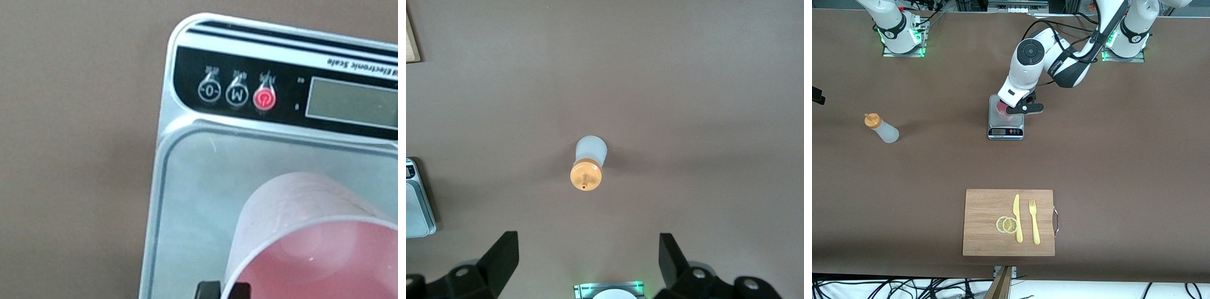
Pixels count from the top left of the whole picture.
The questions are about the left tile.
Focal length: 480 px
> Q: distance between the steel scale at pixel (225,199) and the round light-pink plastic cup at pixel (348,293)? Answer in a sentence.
The estimated distance from the round light-pink plastic cup at pixel (348,293) to the steel scale at pixel (225,199) is 0.078 meters.
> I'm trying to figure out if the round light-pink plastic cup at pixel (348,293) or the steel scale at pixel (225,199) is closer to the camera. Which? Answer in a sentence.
Between the steel scale at pixel (225,199) and the round light-pink plastic cup at pixel (348,293), the nearer to the camera turns out to be the round light-pink plastic cup.
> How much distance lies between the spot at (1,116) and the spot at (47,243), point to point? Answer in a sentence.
Going straight from the spot at (1,116) to the spot at (47,243) covers 0.078 meters.
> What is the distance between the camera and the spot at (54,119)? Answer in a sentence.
The distance between the lens and the spot at (54,119) is 0.276 meters.
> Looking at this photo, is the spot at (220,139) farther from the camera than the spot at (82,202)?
no
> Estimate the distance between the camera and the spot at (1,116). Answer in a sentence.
The spot at (1,116) is at a depth of 0.276 meters.
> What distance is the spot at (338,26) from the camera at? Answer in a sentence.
In this image, the depth of the spot at (338,26) is roughly 0.259 meters.
